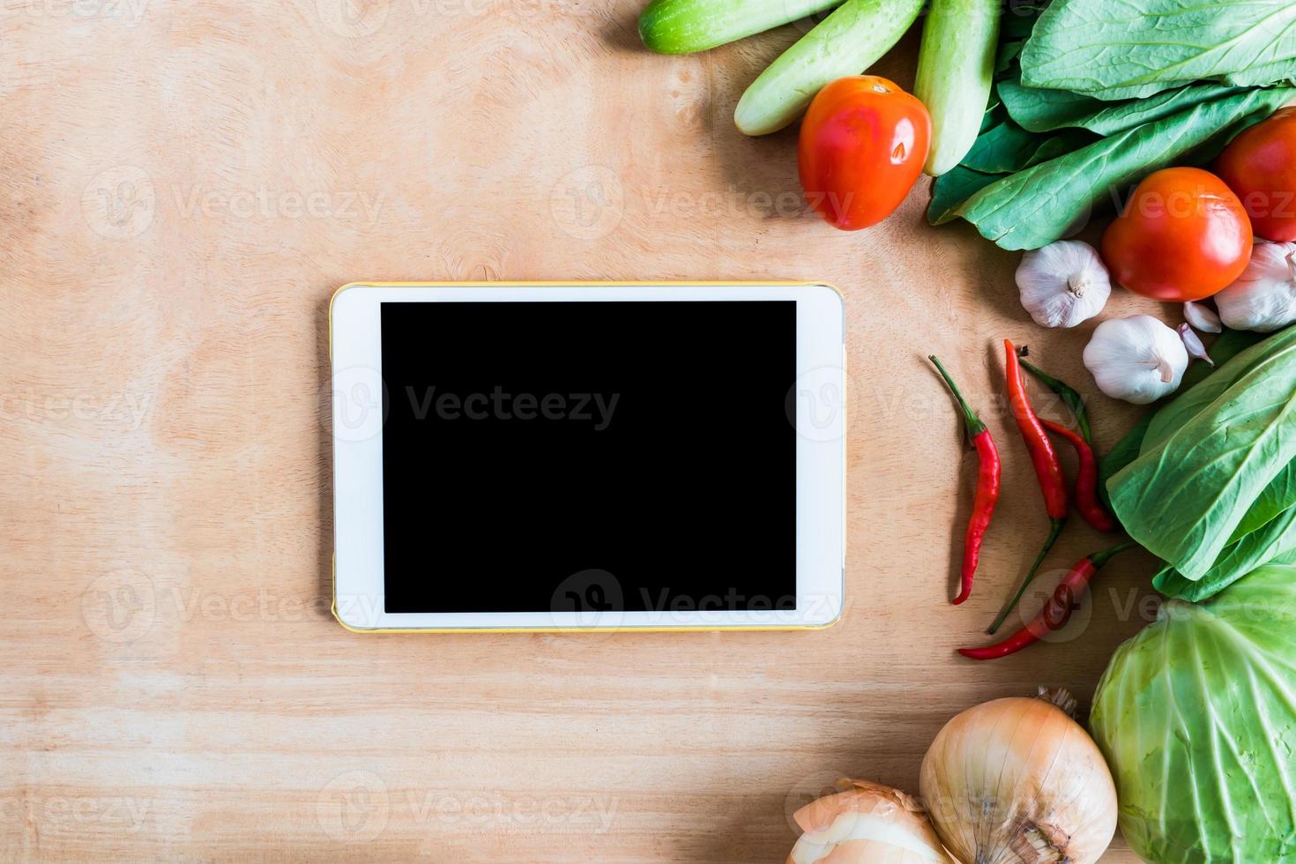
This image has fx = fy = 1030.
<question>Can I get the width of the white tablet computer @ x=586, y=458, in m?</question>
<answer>0.137 metres.</answer>
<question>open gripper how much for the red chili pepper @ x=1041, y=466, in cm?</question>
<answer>1.0 centimetres.</answer>
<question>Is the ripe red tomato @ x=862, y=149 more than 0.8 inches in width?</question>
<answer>Yep.</answer>
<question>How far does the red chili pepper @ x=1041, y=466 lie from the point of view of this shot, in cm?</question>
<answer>42.2 centimetres.</answer>
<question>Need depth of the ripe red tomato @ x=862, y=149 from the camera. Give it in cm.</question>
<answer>38.1 centimetres.</answer>
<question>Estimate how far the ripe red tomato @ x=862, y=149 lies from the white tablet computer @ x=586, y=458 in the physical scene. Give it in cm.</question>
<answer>15.7 centimetres.</answer>
